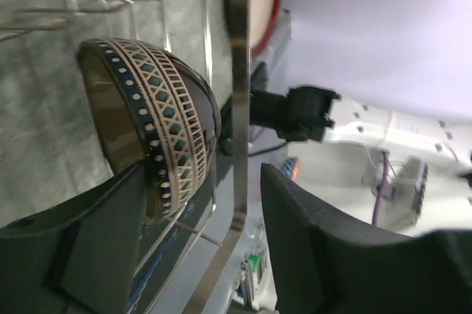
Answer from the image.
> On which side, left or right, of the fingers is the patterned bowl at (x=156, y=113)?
Should be left.
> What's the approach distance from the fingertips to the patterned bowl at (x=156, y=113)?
The patterned bowl at (x=156, y=113): 0.5 in.
